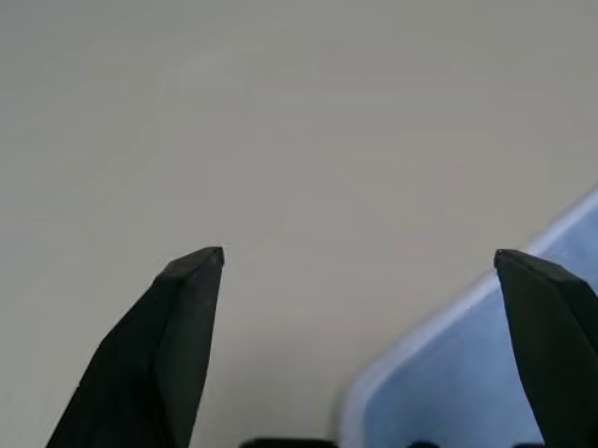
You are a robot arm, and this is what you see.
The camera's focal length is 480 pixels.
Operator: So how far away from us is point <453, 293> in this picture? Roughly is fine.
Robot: 21cm
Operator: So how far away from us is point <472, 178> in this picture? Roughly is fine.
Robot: 25cm
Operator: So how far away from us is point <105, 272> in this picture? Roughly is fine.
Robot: 25cm
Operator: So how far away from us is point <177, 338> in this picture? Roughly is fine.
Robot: 9cm
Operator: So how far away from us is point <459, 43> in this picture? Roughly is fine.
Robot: 32cm
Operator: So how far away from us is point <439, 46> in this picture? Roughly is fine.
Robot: 32cm
